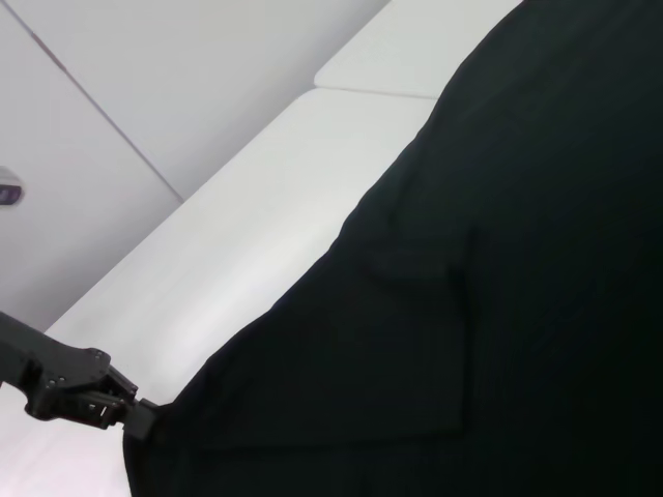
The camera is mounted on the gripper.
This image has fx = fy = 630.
| the spot at x=647, y=134 distance from viewpoint (mm) | 406 |
| the spot at x=384, y=175 distance from viewpoint (mm) | 529 |
| the spot at x=451, y=63 distance from viewpoint (mm) | 616 |
| the spot at x=218, y=105 distance from viewpoint (mm) | 767 |
| the spot at x=228, y=53 distance from viewpoint (mm) | 756 |
| the spot at x=386, y=124 distance from viewpoint (mm) | 600 |
| line length the spot at x=386, y=124 to the spot at x=228, y=53 (mm) | 263 |
| the spot at x=596, y=125 distance to camera (mm) | 437 |
